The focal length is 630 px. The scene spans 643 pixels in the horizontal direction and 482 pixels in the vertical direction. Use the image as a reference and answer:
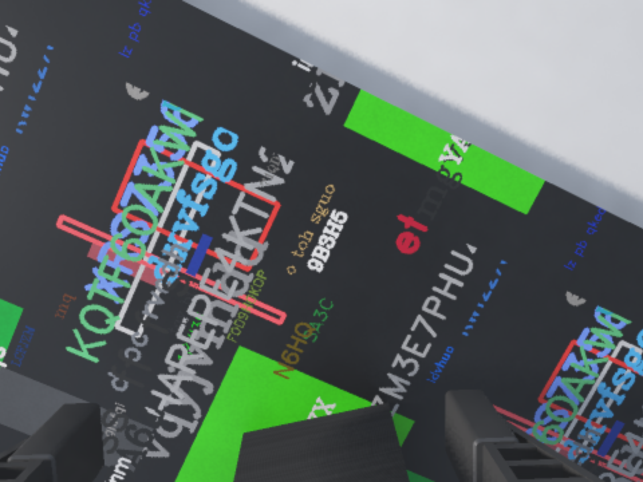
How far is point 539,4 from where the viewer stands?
168 mm

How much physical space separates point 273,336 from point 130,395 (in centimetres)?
4.4

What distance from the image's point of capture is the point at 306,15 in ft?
0.548

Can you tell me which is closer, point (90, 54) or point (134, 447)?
point (90, 54)

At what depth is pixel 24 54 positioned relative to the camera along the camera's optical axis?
15.9cm

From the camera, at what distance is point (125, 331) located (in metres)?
0.174

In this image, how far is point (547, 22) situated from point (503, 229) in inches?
2.23

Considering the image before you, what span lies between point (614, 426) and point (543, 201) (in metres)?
0.071

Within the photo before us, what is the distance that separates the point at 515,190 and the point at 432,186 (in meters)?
0.022

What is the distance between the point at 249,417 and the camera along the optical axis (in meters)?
0.180

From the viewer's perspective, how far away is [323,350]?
0.579ft

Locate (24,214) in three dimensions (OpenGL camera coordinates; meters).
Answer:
(-0.078, 0.007, -0.167)

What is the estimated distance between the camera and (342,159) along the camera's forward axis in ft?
0.544

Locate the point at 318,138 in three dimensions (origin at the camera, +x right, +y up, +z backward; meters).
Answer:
(-0.001, 0.027, -0.165)

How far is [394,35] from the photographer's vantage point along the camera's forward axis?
169 millimetres
